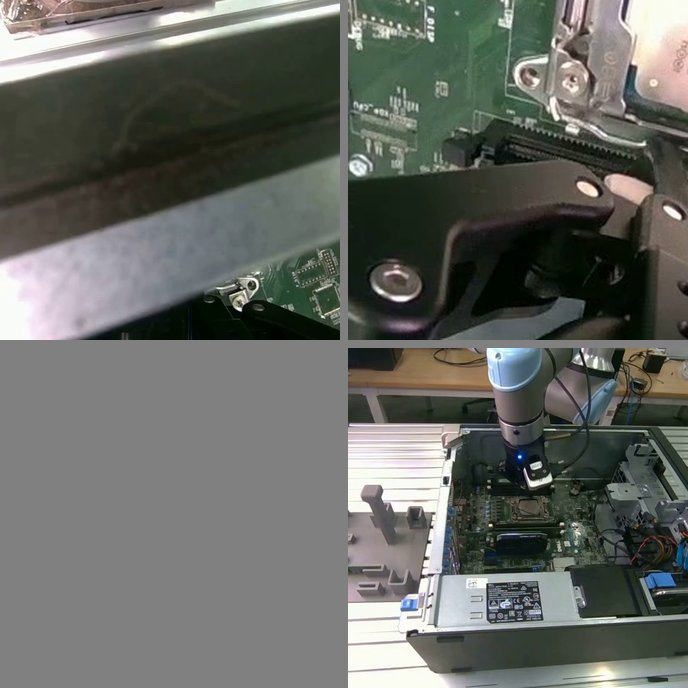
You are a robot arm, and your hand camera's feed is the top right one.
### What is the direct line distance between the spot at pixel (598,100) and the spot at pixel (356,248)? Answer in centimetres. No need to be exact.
9 cm.

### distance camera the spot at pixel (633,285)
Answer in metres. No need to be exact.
0.09 m.

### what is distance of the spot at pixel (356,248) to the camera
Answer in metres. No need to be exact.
0.08 m.

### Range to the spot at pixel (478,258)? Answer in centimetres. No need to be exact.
9 cm.

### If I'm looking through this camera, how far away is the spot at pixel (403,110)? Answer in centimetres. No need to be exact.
18 cm.

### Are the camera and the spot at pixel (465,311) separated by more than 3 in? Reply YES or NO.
YES.

